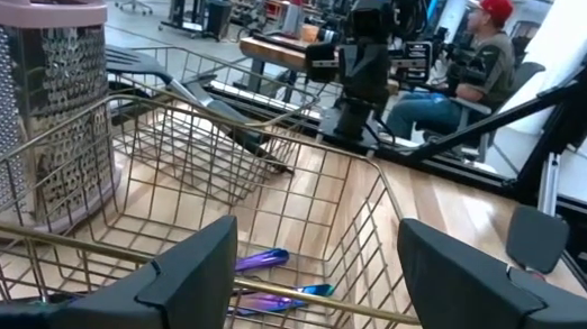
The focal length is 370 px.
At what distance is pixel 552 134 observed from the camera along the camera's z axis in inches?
26.87

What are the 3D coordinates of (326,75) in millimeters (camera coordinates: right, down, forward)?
(53, -143, 594)

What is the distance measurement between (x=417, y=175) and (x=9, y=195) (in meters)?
0.657

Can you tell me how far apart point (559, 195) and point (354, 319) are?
638 millimetres

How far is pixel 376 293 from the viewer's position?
0.387 meters

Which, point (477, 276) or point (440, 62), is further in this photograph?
point (440, 62)

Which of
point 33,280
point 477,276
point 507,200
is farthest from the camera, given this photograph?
point 507,200

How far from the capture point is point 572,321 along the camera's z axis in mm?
50

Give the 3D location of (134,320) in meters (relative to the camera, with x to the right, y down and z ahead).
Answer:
(-0.023, 0.022, 0.050)

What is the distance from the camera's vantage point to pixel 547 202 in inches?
25.46

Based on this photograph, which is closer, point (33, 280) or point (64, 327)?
point (64, 327)

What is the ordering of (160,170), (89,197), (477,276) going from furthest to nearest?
(160,170)
(89,197)
(477,276)

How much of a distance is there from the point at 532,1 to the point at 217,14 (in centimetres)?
333.5

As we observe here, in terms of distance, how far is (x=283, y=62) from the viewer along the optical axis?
176.4 cm

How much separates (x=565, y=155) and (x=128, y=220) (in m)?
0.769

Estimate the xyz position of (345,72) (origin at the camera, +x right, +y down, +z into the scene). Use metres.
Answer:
(0.077, -0.136, 0.543)

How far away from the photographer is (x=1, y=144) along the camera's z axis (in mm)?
281

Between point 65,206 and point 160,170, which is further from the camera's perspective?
point 160,170

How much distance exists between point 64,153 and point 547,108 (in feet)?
2.566

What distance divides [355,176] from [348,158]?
78 millimetres

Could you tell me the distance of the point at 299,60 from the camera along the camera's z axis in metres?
1.738

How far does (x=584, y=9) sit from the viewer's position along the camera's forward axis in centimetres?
339.8

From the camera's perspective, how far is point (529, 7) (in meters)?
3.627
